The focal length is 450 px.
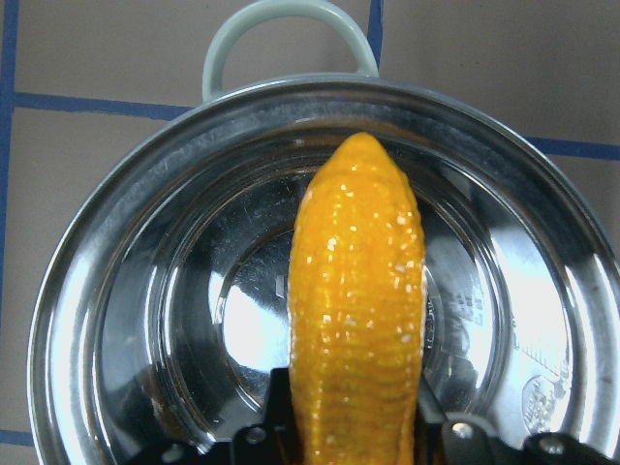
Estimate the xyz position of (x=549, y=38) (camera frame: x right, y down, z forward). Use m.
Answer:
(0.155, -0.126, 0.295)

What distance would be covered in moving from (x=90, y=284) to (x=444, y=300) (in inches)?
7.36

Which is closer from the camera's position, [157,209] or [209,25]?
[157,209]

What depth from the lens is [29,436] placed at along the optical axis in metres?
0.32

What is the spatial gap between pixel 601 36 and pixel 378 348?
288mm

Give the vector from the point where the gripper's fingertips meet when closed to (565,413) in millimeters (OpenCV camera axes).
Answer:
(96, 19, 31)

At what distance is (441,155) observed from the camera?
0.19 meters

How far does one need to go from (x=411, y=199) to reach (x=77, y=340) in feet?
0.47

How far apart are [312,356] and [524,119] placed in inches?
9.59

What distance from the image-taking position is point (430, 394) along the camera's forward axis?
0.442ft

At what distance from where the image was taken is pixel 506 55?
29.6 centimetres

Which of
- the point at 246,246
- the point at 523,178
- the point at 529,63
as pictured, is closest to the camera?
the point at 523,178

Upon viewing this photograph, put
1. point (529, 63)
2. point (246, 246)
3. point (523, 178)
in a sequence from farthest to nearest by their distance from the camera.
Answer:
point (529, 63) > point (246, 246) > point (523, 178)

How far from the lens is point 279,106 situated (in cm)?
17.6

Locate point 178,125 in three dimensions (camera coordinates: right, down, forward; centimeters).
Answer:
(-5.3, -4.0, 17.3)

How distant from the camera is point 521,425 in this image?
215mm

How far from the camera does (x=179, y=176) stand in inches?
7.17

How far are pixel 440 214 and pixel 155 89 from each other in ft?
0.67

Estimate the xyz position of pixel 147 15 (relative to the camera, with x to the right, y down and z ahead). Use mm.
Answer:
(-112, -144, 299)

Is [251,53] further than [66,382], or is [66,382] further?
[251,53]

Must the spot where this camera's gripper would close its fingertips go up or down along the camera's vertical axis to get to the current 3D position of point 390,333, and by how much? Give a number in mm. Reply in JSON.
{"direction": "up", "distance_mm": 30}

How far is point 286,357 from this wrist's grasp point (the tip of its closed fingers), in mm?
114

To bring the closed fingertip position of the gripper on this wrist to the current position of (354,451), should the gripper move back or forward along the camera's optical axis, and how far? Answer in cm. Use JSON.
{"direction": "back", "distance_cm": 2.8}

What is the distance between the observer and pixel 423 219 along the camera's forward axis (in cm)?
25.1

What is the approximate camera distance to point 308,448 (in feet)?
0.43

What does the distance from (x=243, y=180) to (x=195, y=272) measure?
0.06 meters

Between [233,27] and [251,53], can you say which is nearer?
[233,27]
